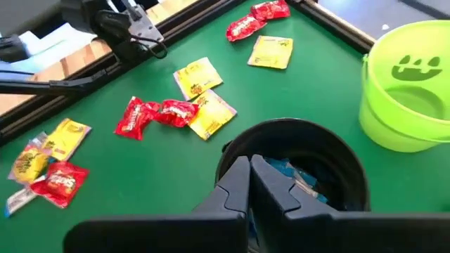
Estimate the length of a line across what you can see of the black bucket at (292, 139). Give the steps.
True size ≈ 13.8 cm
Opposite edges: (228, 143), (365, 175)
Size in the image = √((365 - 228)² + (175 - 143)²) = 141 px
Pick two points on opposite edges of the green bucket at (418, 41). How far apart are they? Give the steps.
True size ≈ 16.3 cm
Opposite edges: (404, 25), (404, 151)
Size in the image = 151 - 25 = 126 px
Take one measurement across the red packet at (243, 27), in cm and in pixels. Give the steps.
True size ≈ 7.5 cm
Opposite edges: (227, 36), (257, 20)
Size in the image = √((257 - 227)² + (36 - 20)²) = 34 px
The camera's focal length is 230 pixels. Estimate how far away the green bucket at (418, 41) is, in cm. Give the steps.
Depth = focal length · true size / size in the image = 230 · 16.3 / 126 = 29.8 cm
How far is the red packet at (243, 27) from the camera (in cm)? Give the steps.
Depth = focal length · true size / size in the image = 230 · 7.5 / 34 = 50.7 cm
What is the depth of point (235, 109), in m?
0.414
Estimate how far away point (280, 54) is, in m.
0.445
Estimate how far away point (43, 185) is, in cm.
40.3
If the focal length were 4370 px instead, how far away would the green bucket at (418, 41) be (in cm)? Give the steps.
Depth = focal length · true size / size in the image = 4370 · 16.3 / 126 = 565.3 cm
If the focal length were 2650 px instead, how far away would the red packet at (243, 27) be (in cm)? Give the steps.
Depth = focal length · true size / size in the image = 2650 · 7.5 / 34 = 584.6 cm
